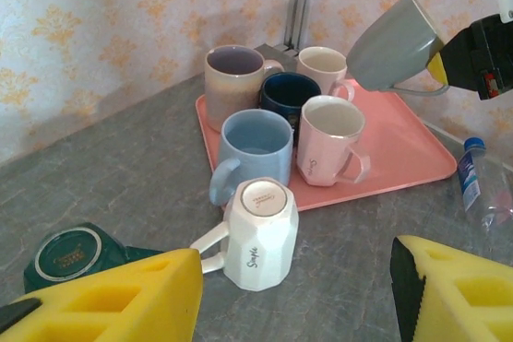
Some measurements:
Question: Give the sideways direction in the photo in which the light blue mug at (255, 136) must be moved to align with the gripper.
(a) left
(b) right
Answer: (b)

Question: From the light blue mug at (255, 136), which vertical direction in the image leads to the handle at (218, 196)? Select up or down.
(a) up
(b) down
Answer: (b)

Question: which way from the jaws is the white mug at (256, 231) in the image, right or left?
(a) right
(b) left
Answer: (b)

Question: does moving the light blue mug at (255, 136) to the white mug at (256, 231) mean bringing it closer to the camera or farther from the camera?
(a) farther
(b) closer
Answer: (b)

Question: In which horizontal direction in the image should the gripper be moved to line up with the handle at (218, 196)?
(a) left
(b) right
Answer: (a)

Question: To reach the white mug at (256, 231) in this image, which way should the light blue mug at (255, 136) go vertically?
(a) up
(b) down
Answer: (b)

